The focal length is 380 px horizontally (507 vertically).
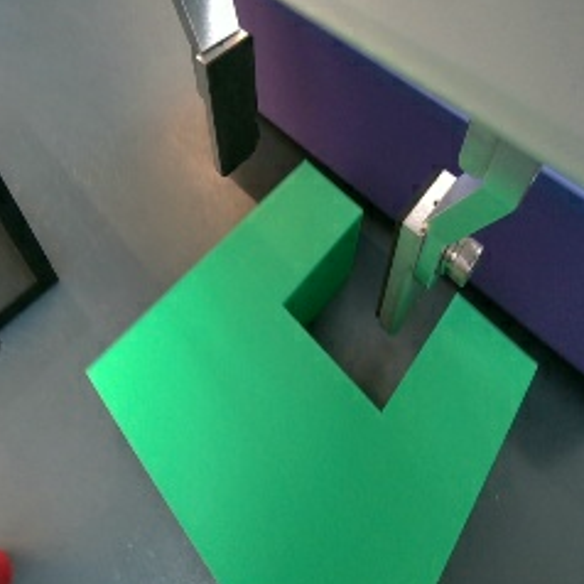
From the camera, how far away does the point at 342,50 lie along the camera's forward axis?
15.6 cm

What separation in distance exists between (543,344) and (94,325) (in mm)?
185

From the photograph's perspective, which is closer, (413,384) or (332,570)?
(332,570)

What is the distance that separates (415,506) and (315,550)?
0.093 ft

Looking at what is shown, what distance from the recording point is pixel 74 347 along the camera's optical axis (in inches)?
5.84

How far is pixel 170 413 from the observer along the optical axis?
108 millimetres

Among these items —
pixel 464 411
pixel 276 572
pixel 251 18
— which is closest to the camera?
pixel 276 572

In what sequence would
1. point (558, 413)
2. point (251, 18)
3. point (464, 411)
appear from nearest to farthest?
1. point (464, 411)
2. point (558, 413)
3. point (251, 18)

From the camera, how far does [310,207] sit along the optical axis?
0.146 meters

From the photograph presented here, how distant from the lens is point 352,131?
0.563ft

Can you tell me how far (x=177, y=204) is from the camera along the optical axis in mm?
183

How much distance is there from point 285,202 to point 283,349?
0.156ft

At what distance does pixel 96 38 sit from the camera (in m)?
0.243

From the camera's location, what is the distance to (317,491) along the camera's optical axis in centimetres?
10.1

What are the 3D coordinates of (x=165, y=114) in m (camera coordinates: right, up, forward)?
(-0.070, 0.074, 0.213)

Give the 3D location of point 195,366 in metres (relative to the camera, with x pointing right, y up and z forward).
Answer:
(-0.029, -0.017, 0.115)

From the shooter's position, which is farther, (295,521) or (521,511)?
(521,511)

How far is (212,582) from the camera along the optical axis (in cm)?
11.6

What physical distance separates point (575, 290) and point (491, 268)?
2.8 cm

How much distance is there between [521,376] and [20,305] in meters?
0.185

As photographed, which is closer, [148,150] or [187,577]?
[187,577]

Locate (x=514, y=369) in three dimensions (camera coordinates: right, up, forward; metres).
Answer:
(0.070, -0.018, 0.120)

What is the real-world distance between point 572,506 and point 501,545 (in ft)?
0.097
